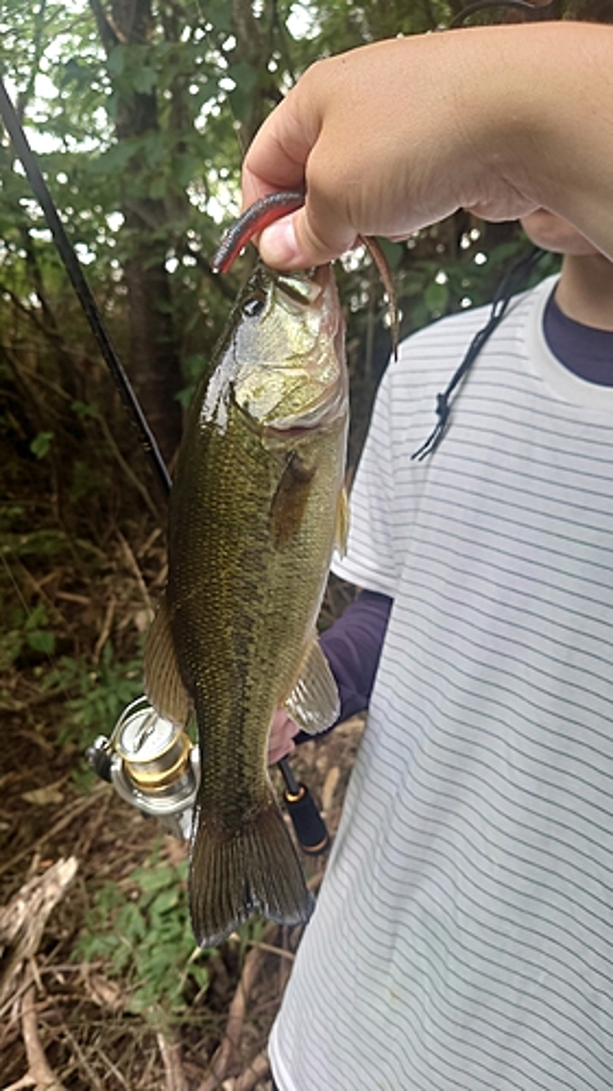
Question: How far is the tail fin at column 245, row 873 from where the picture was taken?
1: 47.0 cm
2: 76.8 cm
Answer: 1

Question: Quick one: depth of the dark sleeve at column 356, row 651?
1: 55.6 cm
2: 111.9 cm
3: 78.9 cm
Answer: 1

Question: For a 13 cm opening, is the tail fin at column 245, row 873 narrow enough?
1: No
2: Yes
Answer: 2

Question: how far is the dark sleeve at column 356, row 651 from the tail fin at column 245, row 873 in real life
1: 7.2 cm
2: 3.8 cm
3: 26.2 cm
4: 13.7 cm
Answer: 4

